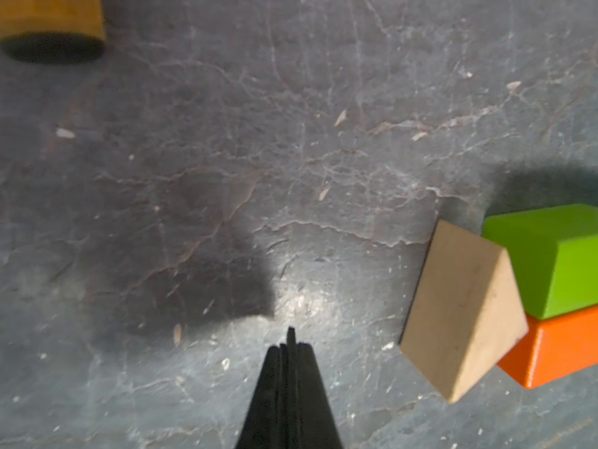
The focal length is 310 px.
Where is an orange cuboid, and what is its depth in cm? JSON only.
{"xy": [568, 342], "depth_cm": 12.4}
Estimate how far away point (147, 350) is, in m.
0.100
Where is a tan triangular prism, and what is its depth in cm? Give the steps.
Location: (467, 319)
Opposite edges: (444, 396), (493, 242)
Span in the image = √((493 - 444)² + (396 - 242)²) = 162 px
Physical span ≈ 5.7 cm
Depth = focal length · physical span / span in the image = 310 · 5.7 / 162 = 10.9 cm
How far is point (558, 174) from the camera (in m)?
0.144
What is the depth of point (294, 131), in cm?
9.9
